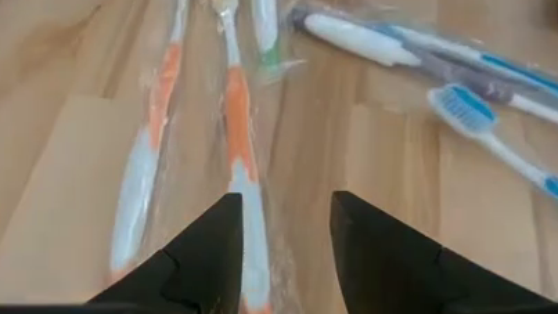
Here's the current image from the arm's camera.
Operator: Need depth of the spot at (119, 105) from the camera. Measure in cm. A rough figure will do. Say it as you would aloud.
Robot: Twenty centimetres.
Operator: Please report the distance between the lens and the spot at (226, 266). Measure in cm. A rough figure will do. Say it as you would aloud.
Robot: Seven centimetres.
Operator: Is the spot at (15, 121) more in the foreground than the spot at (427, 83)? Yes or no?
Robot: Yes.
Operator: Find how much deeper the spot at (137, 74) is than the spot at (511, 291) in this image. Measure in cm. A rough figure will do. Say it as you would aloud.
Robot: Fifteen centimetres.
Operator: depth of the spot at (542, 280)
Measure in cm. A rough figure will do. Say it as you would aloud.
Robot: Twenty centimetres.
